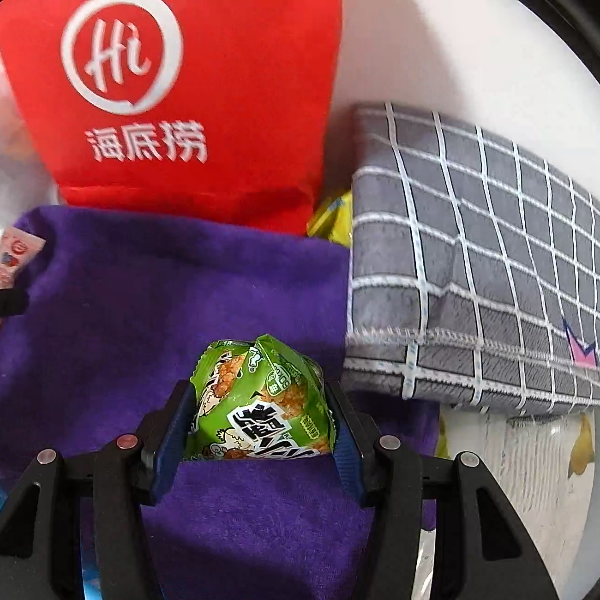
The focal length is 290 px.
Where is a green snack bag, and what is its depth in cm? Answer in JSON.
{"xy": [261, 405], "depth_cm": 8.5}
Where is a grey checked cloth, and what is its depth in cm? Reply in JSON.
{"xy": [482, 297], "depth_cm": 12.5}
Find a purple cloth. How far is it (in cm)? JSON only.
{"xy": [131, 297], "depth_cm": 18.7}
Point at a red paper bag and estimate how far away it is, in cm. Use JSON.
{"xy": [177, 107], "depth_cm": 11.9}
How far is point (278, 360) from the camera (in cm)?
9.3
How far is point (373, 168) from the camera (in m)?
0.156
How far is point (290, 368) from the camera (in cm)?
9.2
